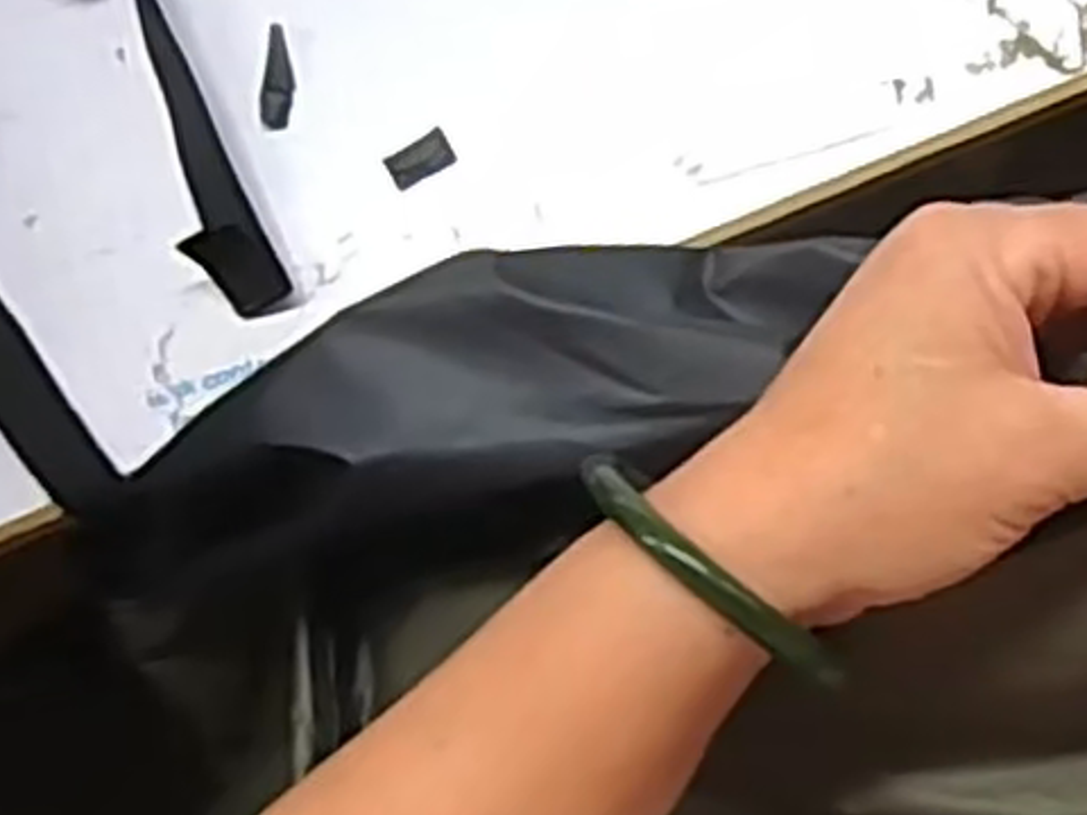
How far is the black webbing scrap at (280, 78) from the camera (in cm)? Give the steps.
Opposite edges: (282, 26), (271, 133)
Physical size ≈ 3.2 cm
Size in pixels = √((282 - 271)² + (133 - 26)²) = 108 px
Focal length ≈ 1480 px
Depth = focal length · physical size / size in pixels = 1480 · 3.2 / 108 = 43.9 cm
